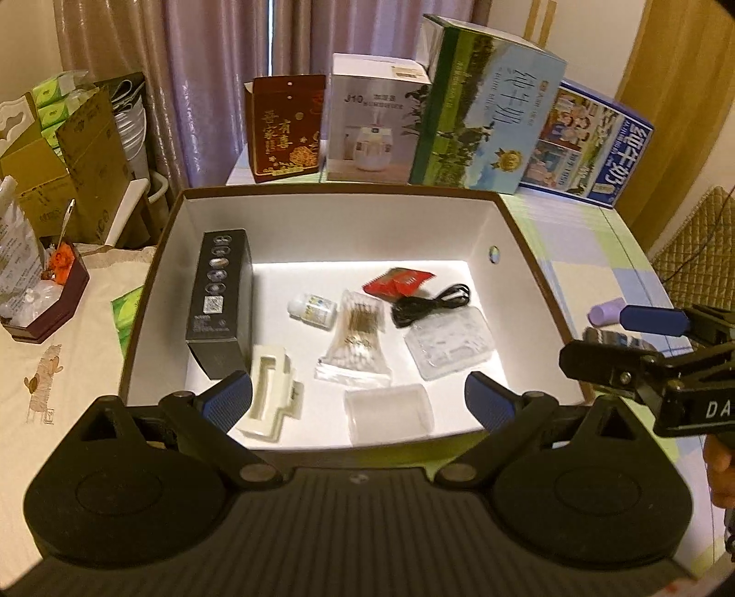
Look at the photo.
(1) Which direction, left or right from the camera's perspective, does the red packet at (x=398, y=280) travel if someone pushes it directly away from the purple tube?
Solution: left
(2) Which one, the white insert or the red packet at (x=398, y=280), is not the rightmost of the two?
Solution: the white insert
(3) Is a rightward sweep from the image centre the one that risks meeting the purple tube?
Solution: yes
